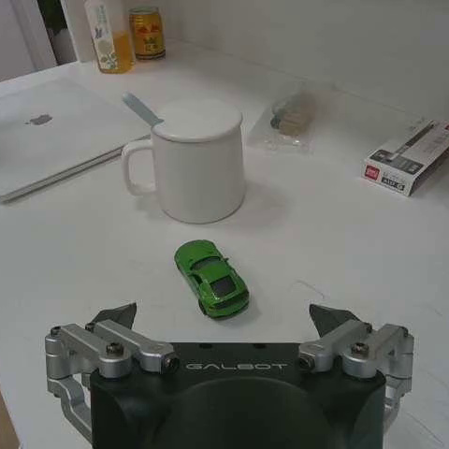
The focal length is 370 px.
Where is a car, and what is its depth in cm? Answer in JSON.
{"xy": [210, 279], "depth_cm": 28.5}
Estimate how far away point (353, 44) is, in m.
0.540
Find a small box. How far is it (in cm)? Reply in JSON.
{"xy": [411, 156], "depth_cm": 40.0}
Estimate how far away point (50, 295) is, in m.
0.313
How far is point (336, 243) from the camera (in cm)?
34.0
